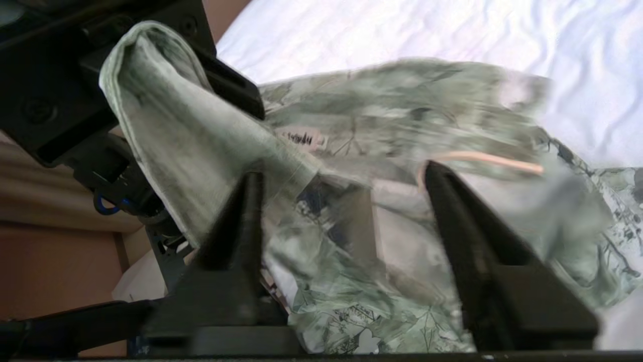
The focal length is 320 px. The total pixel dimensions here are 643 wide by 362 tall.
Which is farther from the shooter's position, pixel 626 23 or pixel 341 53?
pixel 341 53

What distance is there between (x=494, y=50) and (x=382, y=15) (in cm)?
22.1

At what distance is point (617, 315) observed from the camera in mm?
312

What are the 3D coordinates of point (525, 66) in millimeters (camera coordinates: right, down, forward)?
(283, -161, 448)

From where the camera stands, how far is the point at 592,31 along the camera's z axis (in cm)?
42.0

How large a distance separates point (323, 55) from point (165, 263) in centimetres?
49.7

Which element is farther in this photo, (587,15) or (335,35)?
(335,35)

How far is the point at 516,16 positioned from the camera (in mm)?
477

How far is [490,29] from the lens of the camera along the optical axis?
49.0 cm

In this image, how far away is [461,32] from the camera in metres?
0.511

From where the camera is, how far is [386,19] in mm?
590

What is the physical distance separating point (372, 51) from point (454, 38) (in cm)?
13.9

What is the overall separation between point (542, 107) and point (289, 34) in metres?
0.517

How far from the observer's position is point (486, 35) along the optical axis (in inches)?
19.31

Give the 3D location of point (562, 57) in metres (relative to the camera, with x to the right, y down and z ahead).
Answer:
(0.322, -0.168, 0.430)

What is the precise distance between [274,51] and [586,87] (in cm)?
57.0

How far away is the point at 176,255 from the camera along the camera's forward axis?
595mm

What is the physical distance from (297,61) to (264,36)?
5.83 inches

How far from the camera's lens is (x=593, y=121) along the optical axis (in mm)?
389

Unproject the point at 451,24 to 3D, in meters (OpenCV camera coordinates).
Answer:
(0.210, -0.256, 0.524)
